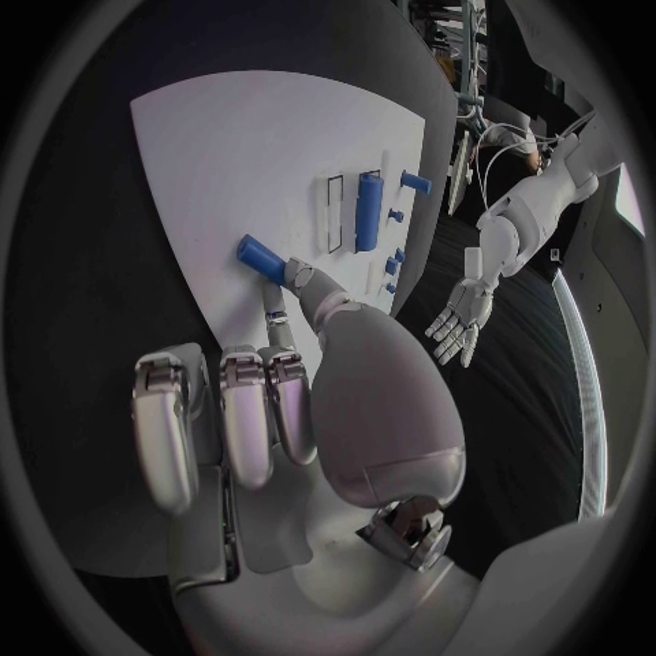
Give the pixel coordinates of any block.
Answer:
<366, 208>
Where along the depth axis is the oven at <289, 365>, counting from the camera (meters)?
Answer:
I don't see any oven in this image.
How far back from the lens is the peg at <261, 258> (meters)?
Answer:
It's 0.118 m away.
